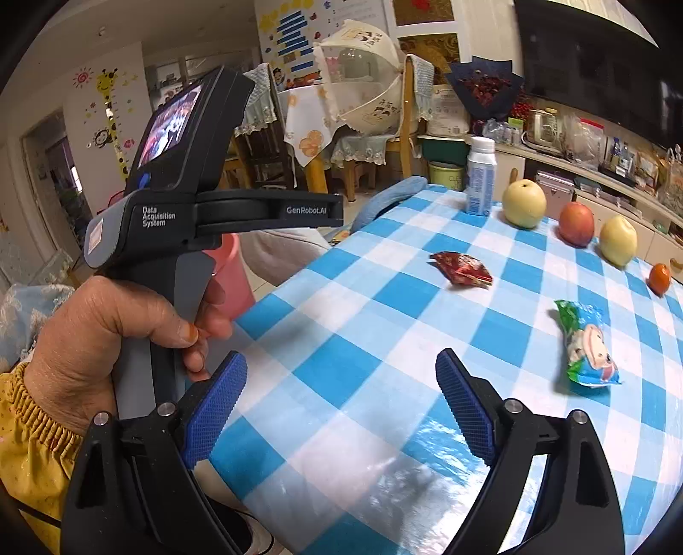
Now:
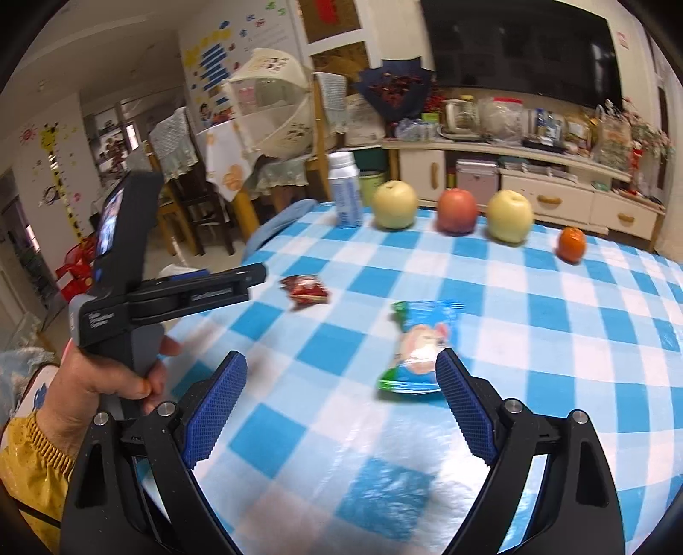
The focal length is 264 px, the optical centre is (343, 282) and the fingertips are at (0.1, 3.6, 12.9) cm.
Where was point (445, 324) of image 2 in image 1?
[601, 328]
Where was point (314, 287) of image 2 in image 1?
[479, 268]
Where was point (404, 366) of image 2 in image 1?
[587, 362]
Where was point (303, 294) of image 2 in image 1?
[469, 274]
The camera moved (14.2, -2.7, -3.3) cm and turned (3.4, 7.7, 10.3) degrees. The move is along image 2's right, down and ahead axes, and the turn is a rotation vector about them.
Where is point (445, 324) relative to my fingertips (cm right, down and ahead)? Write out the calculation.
Same point in image 1: (601, 328)
Lens distortion: too large to triangulate
Depth ≈ 22.5 cm
Right of the camera ≈ 9.3 cm
Down from the camera ≈ 3.8 cm
From the fingertips = (right, down, depth) − fingertips = (9.3, 3.8, 22.5) − (0.1, 3.6, 12.9) = (9.2, 0.2, 9.6) cm
Between the fingers? no
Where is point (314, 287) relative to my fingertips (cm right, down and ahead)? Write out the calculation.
Same point in image 1: (479, 268)
Lens distortion: too large to triangulate
Depth ≈ 31.1 cm
Right of the camera = (x − centre x) × depth / focal length = (314 − 343) × 31.1 / 264 = -3.4 cm
Down from the camera = (y − centre y) × depth / focal length = (287 − 282) × 31.1 / 264 = 0.6 cm
From the fingertips = (right, down, depth) − fingertips = (-3.4, 0.6, 31.1) − (0.1, 3.6, 12.9) = (-3.5, -3.0, 18.2) cm
Between the fingers? no
